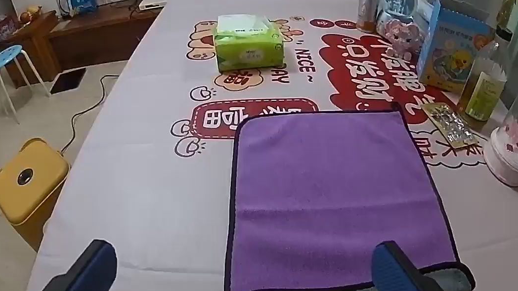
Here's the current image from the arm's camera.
[INFO] the green tissue pack at 247,45 camera distance: 55.6 centimetres
[INFO] the green tissue pack at 247,45 width, estimated: 13.6 centimetres
[INFO] Euclidean distance the purple towel at 334,190 to the blue box at 457,50: 40.3 centimetres
[INFO] depth order the yellow stool at 27,188 vs the blue box at 457,50 - farther: The yellow stool
